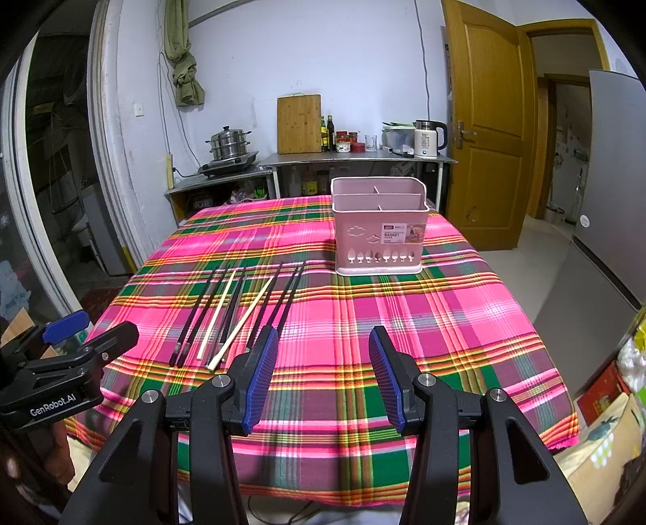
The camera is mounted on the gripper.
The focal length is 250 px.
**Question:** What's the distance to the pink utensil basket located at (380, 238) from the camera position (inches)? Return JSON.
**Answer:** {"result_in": 14.6}

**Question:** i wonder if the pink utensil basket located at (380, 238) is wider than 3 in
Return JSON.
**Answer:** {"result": true}

